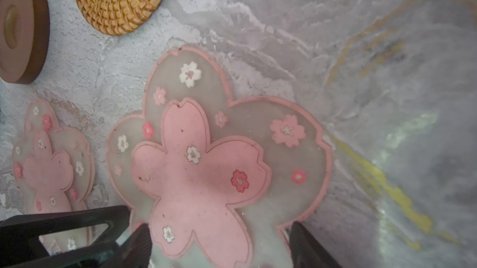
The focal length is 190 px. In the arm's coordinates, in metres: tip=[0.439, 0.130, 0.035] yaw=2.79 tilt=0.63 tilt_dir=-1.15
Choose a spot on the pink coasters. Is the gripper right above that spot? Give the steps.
Pink coasters: at (200, 171)
Going straight down, the gripper lands at: (230, 217)
Offset right in the picture ≈ -0.019 m
Offset up in the picture ≈ 0.023 m
Picture right, in the arm's axes = (cos(yaw), sin(yaw)) = (cos(2.79), sin(2.79)) = (-0.939, 0.344)
Picture up, in the arm's axes = (-sin(yaw), cos(yaw)) = (-0.344, -0.939)
Move = offset right × picture right + offset up × picture up = -0.019 × (-0.939, 0.344) + 0.023 × (-0.344, -0.939) = (0.010, -0.028) m
New position = tip + move = (0.439, 0.130) + (0.010, -0.028) = (0.449, 0.102) m
Distance to move = √(0.010² + (-0.028)²) = 0.030 m
Lined up (within 0.02 m)? 0.030 ≥ 0.02, so no
